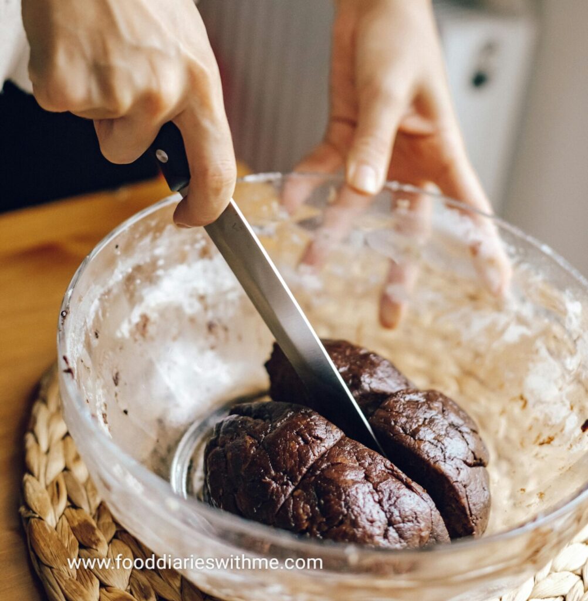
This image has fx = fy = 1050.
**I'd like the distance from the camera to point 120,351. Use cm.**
65.6 centimetres.

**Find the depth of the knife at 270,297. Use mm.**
593 millimetres.

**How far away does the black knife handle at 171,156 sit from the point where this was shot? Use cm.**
54.4 centimetres.

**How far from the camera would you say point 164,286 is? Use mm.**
708 millimetres.

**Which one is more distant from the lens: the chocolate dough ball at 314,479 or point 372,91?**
Point 372,91.

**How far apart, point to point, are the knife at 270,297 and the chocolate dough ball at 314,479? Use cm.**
10.6 centimetres.

